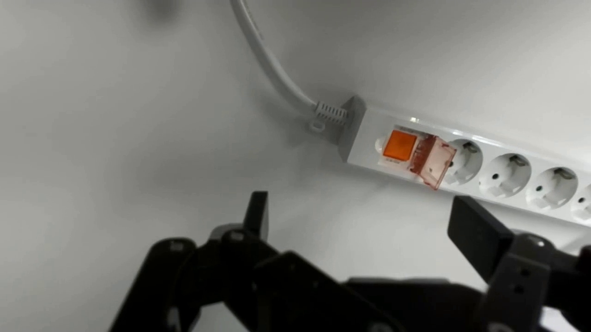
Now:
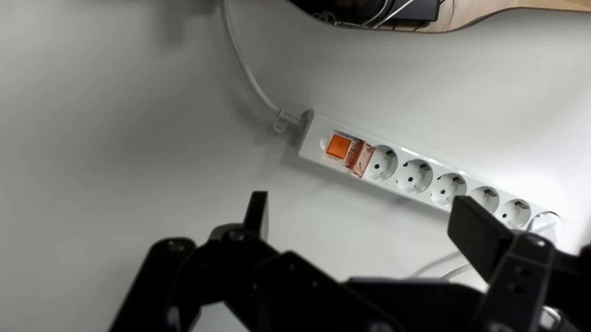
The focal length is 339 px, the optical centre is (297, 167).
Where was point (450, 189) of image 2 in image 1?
[550, 184]
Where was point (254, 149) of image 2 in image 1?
[286, 153]
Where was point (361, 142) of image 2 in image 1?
[431, 138]
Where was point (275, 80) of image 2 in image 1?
[307, 62]
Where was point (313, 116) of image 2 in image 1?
[365, 110]
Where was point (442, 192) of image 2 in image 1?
[538, 188]
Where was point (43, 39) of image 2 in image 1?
[3, 41]
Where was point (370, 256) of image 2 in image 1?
[437, 267]
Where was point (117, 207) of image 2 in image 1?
[131, 235]
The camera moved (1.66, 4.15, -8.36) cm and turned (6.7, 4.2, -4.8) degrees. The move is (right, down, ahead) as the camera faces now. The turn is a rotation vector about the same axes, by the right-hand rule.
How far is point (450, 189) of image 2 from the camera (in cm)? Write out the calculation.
In image 1: (550, 184)
Lens distortion: small
With the camera's turn undone = (550, 184) rotated by (-6.7, -4.2, 4.8) degrees = (513, 242)
Shift in x = 513 - 450 = 63 px
Pixels from centre = 513 - 297 = 216 px
Depth = (focal length · move right - pixels from centre · move ahead) / shift = (339 · 1.66 - 216 · (-8.36)) / 63 = (562.74 - (-1805.76)) / 63 = 2368.5 / 63 = 37.6 cm
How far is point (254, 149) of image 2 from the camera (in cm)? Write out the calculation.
In image 1: (286, 153)
Lens distortion: small
With the camera's turn undone = (286, 153) rotated by (-6.7, -4.2, 4.8) degrees = (261, 191)
Shift in y = 191 - 149 = 42 px
Pixels from centre = 191 - 167 = 24 px
Depth = (focal length · move down - pixels from centre · move ahead) / shift = (339 · 4.15 - 24 · (-8.36)) / 42 = (1406.85 - (-200.64)) / 42 = 1607.49 / 42 = 38.3 cm
